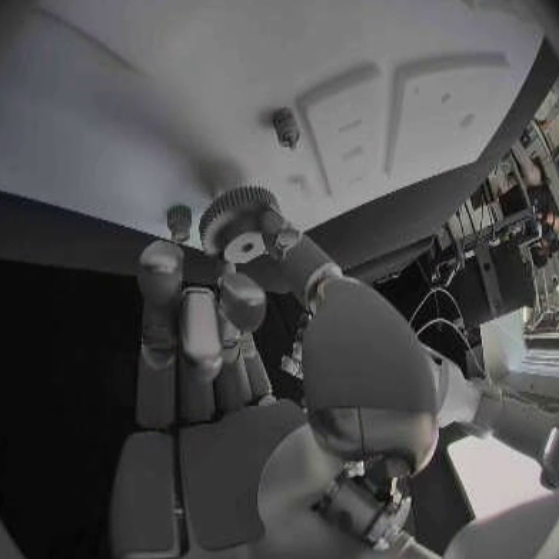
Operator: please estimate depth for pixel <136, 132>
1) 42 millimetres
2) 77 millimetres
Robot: 2) 77 millimetres
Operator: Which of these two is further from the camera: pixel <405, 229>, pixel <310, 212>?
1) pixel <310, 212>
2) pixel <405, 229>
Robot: 2) pixel <405, 229>
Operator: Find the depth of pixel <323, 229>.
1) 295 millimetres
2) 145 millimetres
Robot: 1) 295 millimetres
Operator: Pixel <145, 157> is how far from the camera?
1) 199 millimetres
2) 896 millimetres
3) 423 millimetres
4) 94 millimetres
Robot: 4) 94 millimetres
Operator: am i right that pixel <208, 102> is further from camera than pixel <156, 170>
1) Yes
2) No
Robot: 2) No
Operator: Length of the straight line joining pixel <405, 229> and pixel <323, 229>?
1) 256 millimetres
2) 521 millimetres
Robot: 1) 256 millimetres
